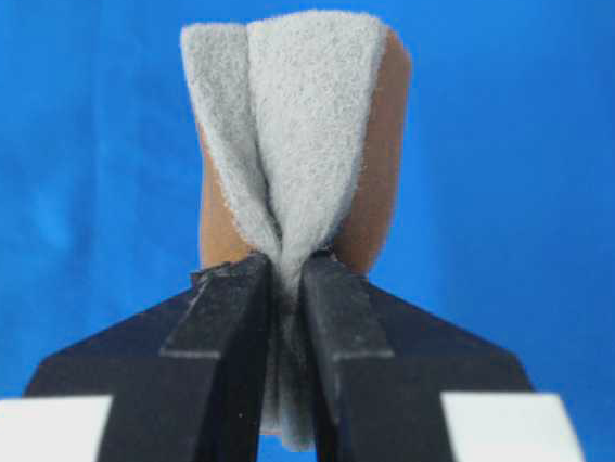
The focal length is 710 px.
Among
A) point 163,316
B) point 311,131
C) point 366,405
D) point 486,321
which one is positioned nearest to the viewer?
point 366,405

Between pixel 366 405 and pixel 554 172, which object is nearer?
pixel 366 405

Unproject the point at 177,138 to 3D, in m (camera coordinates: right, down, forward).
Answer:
(-0.058, -0.041, 0.313)

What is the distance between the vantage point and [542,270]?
0.290m

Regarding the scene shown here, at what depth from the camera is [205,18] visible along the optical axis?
1.094 feet

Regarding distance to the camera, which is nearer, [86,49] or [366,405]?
[366,405]

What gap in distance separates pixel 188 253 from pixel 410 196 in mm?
97

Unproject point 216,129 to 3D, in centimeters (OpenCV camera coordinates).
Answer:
(-2.0, -2.3, 15.8)

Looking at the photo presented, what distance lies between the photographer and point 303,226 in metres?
0.151

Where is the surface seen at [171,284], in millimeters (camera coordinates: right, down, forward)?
(-56, 22, 290)

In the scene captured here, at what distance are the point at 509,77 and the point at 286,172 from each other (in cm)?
19.9

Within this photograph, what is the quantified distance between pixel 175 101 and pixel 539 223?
0.552 ft

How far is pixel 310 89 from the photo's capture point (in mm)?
157

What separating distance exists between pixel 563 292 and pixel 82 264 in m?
0.198

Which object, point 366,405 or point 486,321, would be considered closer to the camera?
point 366,405

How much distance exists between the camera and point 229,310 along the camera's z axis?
0.102 metres

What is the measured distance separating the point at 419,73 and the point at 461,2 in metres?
0.044

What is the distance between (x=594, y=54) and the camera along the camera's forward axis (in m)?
0.324

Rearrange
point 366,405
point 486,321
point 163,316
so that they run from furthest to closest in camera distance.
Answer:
point 486,321 → point 163,316 → point 366,405

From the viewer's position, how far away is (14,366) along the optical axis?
0.919ft

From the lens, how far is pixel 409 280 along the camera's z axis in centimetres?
28.9

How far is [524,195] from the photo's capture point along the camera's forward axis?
30.1 cm

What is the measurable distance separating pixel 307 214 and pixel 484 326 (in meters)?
0.154
